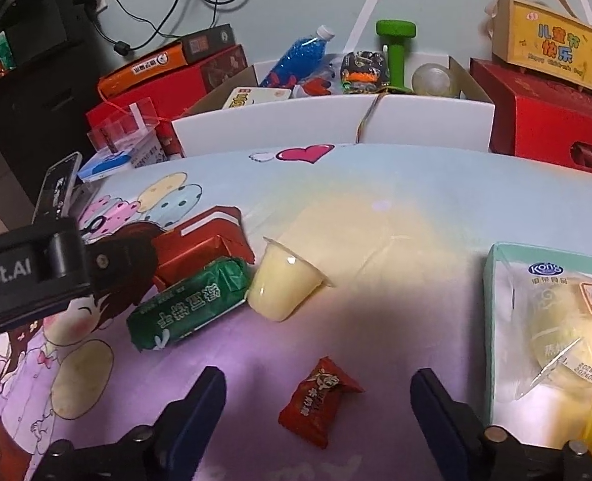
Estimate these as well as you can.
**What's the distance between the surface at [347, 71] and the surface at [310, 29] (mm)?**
roughly 144 millimetres

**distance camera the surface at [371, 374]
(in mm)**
roughly 139 millimetres

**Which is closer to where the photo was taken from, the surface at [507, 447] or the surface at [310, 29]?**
the surface at [507, 447]

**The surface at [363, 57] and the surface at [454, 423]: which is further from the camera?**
the surface at [363, 57]

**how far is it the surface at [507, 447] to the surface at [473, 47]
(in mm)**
roughly 649 millimetres

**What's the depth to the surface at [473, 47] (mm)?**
roughly 443 millimetres

